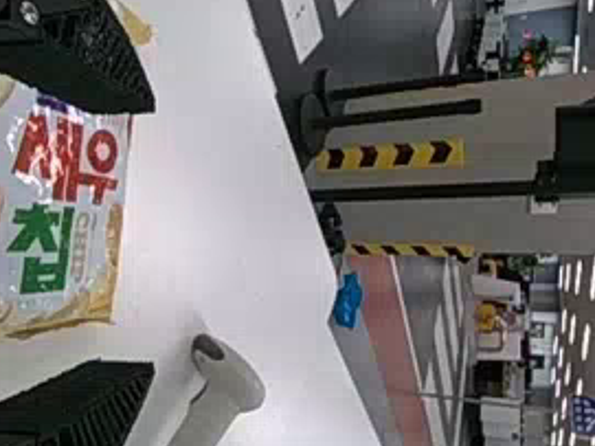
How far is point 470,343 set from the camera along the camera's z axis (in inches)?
384.10

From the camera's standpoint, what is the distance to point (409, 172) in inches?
99.79

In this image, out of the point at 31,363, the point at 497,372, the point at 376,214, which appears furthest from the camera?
the point at 497,372

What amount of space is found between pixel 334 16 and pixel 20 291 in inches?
119.07

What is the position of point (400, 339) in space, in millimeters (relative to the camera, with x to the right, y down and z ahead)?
(988, 1111, 4455)

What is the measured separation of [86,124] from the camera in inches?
11.87

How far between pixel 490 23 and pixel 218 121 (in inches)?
534.82

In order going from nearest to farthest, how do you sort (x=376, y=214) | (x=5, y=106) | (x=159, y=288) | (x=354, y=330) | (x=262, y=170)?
1. (x=5, y=106)
2. (x=159, y=288)
3. (x=262, y=170)
4. (x=376, y=214)
5. (x=354, y=330)

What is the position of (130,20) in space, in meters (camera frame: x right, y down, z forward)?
(-0.118, -0.144, 0.350)

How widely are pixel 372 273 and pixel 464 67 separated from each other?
726.1 cm

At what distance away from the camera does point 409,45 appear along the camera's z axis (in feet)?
16.069

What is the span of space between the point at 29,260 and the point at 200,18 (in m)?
0.343

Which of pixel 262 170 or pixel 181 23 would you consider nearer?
pixel 181 23

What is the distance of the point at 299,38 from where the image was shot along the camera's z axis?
2510mm

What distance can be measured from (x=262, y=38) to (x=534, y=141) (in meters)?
1.377

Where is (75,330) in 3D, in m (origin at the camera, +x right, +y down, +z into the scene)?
(-0.170, 0.083, 0.373)

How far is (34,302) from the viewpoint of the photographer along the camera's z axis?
0.280 metres

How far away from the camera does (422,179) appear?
251.8cm

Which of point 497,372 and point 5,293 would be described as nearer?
point 5,293

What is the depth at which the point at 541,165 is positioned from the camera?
1537 mm

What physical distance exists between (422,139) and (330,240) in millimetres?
764

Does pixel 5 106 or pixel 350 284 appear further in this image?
pixel 350 284

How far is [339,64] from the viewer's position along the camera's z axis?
3.050 meters
